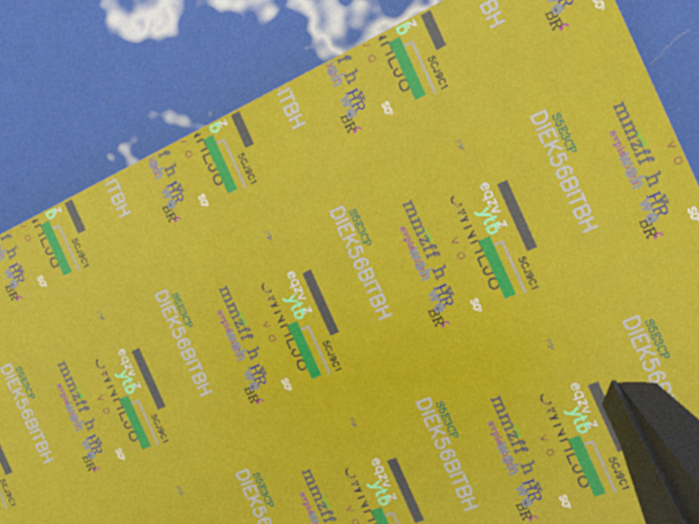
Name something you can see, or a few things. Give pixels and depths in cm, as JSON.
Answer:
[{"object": "book", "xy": [359, 312], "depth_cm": 14.2}]

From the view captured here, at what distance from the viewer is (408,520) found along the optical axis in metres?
0.143

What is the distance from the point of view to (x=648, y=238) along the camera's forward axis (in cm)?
13.0

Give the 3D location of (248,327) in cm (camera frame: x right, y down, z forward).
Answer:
(-2.7, 1.7, 14.6)

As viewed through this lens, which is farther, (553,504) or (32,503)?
(32,503)

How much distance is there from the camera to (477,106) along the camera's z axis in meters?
0.134

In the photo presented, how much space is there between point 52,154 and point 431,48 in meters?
0.114

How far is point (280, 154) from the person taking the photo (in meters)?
0.142

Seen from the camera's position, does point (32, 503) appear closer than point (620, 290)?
No

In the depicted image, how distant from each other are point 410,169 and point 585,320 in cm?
5.6

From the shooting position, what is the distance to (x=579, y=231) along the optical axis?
5.20 inches

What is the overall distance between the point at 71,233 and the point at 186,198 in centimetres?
3.5

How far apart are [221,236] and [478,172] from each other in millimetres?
68

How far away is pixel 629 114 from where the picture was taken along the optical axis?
129mm

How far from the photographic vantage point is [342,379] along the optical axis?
0.470ft

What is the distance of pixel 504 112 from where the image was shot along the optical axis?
13.3 centimetres

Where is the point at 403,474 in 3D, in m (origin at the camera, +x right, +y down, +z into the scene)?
(0.014, 0.055, 0.142)
